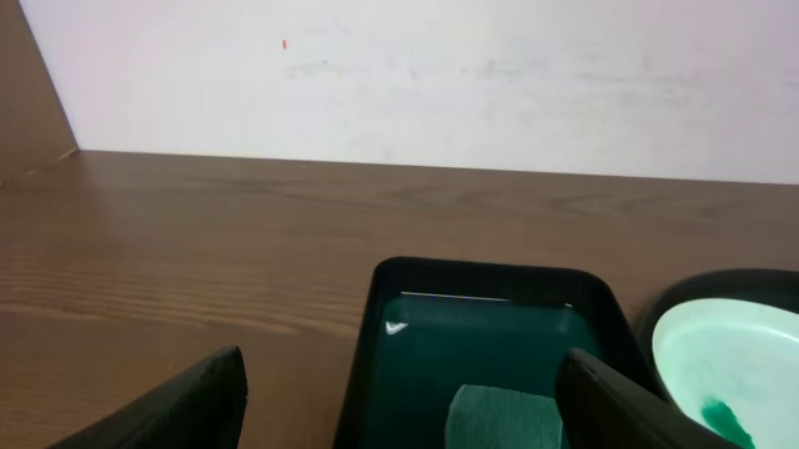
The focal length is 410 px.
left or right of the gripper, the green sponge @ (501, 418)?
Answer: Right
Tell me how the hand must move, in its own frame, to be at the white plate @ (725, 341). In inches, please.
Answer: Right 9.8 inches; down 5.7 inches; forward 6.6 inches
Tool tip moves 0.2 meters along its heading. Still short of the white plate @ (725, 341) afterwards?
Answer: No
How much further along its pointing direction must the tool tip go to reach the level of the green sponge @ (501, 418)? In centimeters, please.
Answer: 8.4 centimeters
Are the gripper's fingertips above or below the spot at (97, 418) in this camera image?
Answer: Above
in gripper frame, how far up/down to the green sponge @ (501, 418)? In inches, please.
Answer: Down 4.9 inches
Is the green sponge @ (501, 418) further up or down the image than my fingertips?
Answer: Down
